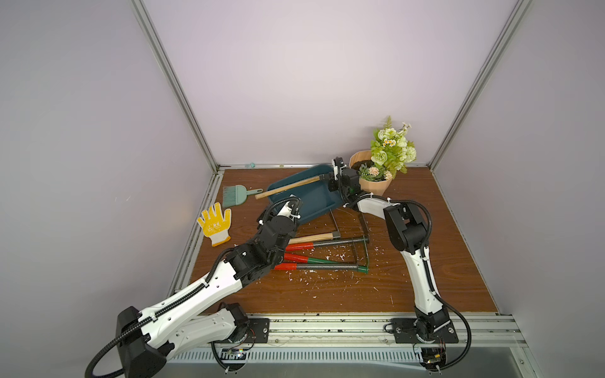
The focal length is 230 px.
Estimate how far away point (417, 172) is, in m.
1.270
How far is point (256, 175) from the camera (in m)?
1.214
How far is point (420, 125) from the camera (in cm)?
107.0
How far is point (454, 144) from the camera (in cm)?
110.0
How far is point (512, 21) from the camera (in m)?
0.740
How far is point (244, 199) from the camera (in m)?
1.102
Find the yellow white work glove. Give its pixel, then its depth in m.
(216, 227), 1.004 m
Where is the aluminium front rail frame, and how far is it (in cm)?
(287, 332), 76.5 cm
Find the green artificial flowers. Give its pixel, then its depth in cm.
(391, 154), 89.7 cm
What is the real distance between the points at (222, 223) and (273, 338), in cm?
51.1
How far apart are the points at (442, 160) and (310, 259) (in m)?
0.866
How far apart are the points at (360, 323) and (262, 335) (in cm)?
32.4
